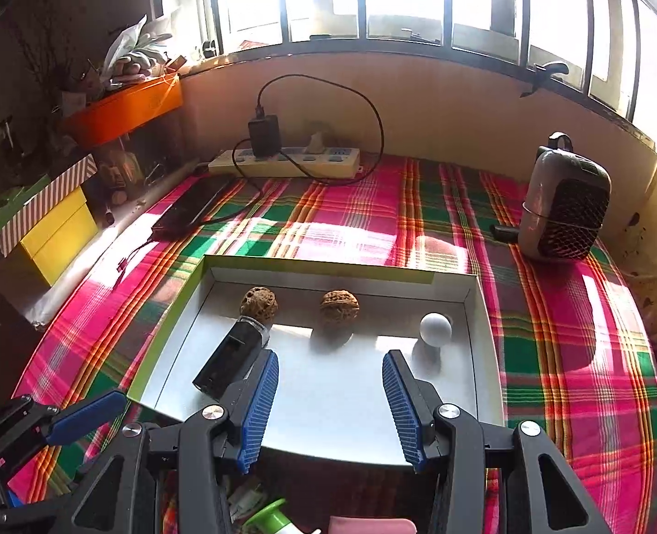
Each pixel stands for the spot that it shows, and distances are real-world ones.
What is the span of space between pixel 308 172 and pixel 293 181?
0.027 m

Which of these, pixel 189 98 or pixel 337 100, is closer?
pixel 337 100

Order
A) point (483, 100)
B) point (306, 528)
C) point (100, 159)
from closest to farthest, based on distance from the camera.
point (306, 528) < point (483, 100) < point (100, 159)

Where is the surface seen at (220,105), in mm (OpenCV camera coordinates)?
(-221, -336, 488)

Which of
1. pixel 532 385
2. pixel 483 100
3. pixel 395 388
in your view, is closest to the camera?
pixel 395 388

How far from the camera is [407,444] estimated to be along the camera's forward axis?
74 mm

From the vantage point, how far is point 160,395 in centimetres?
17.6

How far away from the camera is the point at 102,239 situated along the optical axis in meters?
0.358

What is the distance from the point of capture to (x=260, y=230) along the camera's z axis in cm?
32.1

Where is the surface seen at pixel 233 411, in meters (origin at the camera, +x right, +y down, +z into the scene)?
(-0.029, 0.044, 0.075)

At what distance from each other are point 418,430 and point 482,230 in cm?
31.4

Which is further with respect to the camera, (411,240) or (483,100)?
(483,100)

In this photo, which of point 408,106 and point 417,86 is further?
point 408,106

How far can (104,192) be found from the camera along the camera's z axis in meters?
0.431

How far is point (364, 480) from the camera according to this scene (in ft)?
0.447

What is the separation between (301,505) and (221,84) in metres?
0.642

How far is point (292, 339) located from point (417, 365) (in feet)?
0.320

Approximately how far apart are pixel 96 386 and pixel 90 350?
0.160 feet

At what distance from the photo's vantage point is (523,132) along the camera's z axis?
1.227ft

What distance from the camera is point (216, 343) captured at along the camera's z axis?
0.213 meters

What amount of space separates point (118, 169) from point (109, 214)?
0.297 ft

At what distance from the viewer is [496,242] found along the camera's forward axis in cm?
29.8

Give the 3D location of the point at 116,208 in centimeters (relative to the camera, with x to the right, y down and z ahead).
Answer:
(-40.8, -12.2, 43.0)
